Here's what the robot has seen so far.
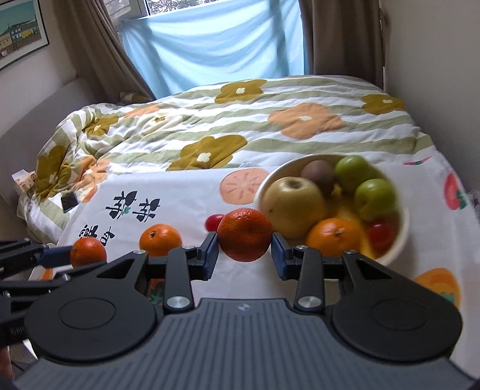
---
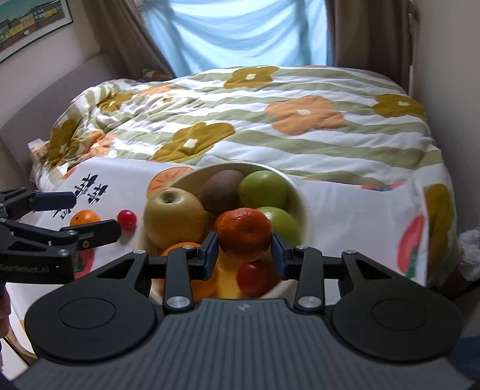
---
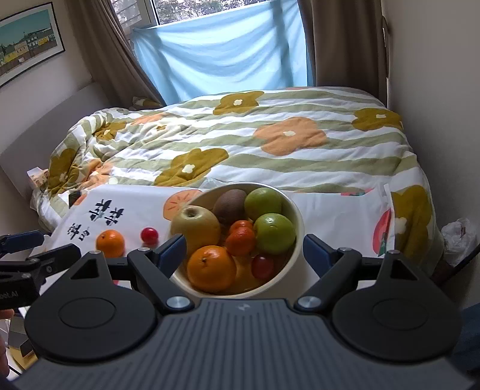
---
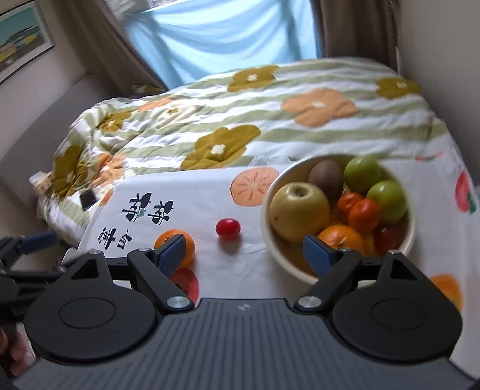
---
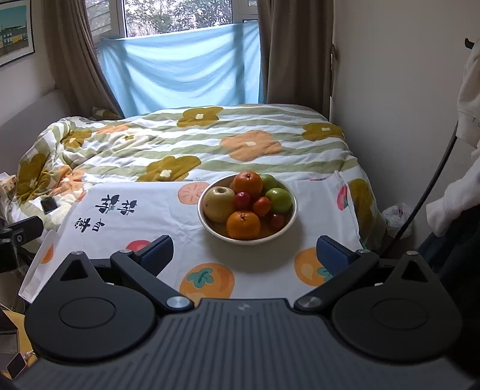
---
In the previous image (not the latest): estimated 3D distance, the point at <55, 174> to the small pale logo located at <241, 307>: 128.1 cm
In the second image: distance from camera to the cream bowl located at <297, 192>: 24.3 cm
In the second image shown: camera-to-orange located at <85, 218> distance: 27.4 cm
